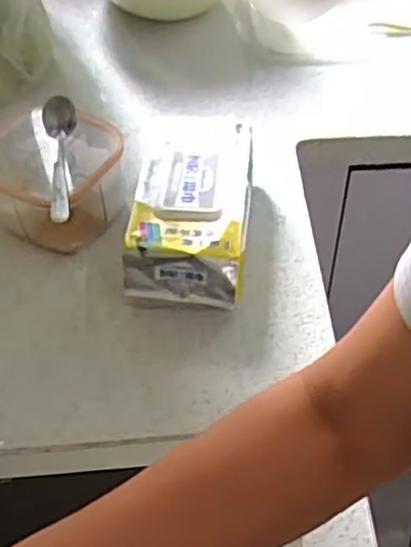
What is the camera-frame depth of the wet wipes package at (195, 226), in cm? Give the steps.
Edges: (196, 123), (179, 305)
Actual span across the line of sight ≈ 19.9 cm
Span in pixels = sqrt((196 - 179)^2 + (305 - 123)^2) = 183 px
Focal length ≈ 690 px
Distance from the camera = focal length * actual span / span in pixels = 690 * 19.9 / 183 = 75.0 cm
